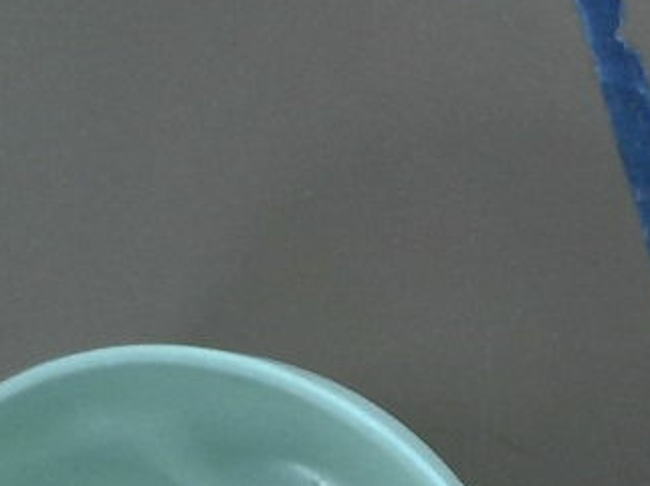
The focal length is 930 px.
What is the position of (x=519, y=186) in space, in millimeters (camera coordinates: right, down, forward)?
(42, -12, 200)

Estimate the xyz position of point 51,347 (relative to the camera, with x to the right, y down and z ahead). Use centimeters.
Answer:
(-6.6, 2.6, 23.5)

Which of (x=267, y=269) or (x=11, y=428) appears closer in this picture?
(x=11, y=428)

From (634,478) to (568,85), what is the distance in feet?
0.281

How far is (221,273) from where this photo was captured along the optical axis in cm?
22.1

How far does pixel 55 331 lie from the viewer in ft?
0.770

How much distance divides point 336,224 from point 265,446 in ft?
0.168

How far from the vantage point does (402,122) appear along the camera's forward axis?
0.679ft

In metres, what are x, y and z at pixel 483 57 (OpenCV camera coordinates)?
(0.035, -0.041, 0.201)

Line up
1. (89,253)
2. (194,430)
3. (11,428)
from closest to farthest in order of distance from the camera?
(11,428), (194,430), (89,253)

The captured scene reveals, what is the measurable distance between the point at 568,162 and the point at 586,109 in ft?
0.039

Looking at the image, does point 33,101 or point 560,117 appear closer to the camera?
point 560,117

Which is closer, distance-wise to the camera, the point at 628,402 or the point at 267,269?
the point at 628,402

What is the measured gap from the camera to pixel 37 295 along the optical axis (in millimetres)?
236

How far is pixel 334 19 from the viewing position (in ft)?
0.692

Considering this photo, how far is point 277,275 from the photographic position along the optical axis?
217 millimetres

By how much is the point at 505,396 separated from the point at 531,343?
0.043 feet

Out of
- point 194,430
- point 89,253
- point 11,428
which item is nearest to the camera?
point 11,428

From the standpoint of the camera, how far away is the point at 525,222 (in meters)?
0.200

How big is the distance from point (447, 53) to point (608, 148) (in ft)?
0.134

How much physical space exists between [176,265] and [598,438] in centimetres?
10.4

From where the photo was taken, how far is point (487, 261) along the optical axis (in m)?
0.202

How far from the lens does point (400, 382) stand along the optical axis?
0.209 m
